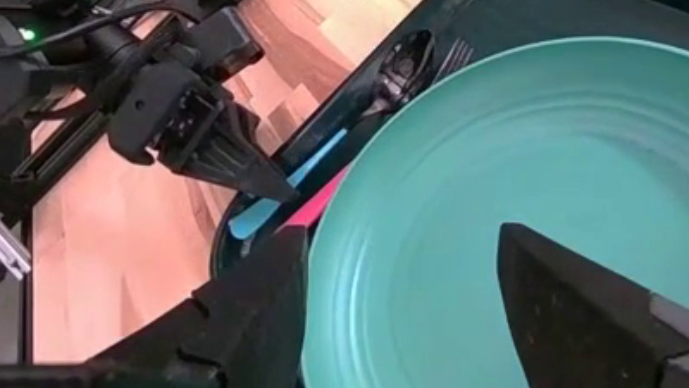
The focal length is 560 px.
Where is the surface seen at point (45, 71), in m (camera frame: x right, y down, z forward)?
(-0.169, -0.070, 0.314)

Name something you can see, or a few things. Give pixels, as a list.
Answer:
- round teal-green plate [605,254]

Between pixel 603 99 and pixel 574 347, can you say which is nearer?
pixel 574 347

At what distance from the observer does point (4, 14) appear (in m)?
0.314

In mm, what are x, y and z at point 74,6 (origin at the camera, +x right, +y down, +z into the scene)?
(-163, -113, 331)

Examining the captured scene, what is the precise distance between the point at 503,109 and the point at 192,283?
0.925ft

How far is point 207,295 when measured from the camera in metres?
0.075

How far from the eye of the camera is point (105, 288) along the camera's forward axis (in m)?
0.525

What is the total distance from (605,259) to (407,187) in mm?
120

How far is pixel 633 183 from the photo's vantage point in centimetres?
27.4

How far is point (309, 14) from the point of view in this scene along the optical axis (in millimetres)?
547

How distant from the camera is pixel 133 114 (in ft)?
1.061

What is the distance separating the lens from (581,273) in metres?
0.082

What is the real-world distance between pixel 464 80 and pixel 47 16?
0.250 metres

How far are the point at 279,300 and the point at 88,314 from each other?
50.4cm

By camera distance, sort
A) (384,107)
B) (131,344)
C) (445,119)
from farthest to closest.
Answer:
(384,107) → (445,119) → (131,344)

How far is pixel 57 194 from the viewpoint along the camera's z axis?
0.683m

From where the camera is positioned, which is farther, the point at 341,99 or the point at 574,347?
the point at 341,99
